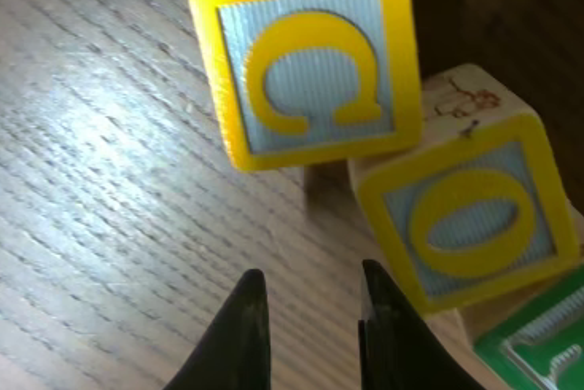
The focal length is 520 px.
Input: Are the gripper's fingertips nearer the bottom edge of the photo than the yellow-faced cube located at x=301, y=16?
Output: yes
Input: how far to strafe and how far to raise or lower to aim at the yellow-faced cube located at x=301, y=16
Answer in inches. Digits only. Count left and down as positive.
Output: 0.0, -2.1
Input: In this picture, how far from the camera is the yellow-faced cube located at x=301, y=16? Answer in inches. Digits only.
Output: 2.8
